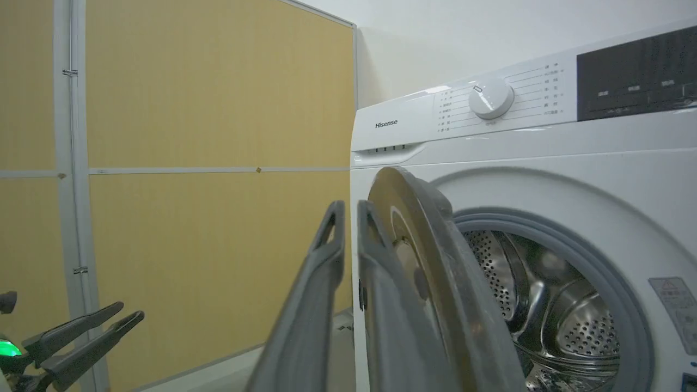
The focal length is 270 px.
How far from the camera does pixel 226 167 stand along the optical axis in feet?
2.994

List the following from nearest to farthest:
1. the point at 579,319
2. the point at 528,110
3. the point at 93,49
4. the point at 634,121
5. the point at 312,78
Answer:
the point at 634,121
the point at 528,110
the point at 579,319
the point at 93,49
the point at 312,78

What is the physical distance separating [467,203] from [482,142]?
9.7cm

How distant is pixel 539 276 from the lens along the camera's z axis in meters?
0.665

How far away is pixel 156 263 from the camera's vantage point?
809 millimetres

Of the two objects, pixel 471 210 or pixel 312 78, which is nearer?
pixel 471 210

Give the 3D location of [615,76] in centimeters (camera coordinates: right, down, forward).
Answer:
(29.3, -12.8, 27.3)

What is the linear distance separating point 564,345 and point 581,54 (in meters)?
0.682

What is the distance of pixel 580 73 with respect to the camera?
0.973ft

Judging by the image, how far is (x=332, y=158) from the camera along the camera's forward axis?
1182mm

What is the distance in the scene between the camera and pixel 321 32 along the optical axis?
1.093 metres

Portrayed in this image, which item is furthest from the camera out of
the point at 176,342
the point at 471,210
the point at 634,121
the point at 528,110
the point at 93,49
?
the point at 176,342

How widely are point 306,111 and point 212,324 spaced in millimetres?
865

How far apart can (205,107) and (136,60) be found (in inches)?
8.25

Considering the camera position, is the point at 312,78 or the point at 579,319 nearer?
the point at 579,319

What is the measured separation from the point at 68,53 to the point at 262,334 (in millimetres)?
1071

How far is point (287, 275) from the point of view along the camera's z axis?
3.578 feet

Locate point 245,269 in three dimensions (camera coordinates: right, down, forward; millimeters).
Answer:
(-373, 282, 984)

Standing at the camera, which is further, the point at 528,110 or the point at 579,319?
the point at 579,319

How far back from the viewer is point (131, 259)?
76.8 centimetres

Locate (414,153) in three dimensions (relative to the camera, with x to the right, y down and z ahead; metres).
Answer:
(0.119, -0.071, 0.469)

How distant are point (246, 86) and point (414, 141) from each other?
0.717m

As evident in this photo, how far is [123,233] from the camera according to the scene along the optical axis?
75.2 cm
